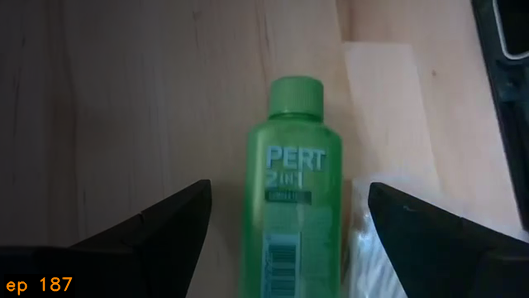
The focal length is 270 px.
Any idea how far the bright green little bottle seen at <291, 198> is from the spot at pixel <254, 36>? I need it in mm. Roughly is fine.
78 millimeters
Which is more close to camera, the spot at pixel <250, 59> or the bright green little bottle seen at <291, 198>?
the bright green little bottle seen at <291, 198>
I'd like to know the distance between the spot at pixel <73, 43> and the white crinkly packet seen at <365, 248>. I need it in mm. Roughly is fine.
142 millimeters
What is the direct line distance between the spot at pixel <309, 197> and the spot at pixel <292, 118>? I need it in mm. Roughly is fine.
29 millimeters
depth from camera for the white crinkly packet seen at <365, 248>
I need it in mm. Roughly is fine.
108 millimeters
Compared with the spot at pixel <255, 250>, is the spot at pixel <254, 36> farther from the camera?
yep
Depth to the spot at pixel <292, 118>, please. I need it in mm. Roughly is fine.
99 millimeters
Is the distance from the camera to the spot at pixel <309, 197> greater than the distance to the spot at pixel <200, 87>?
nope
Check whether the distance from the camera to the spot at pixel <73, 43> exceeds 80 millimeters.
yep
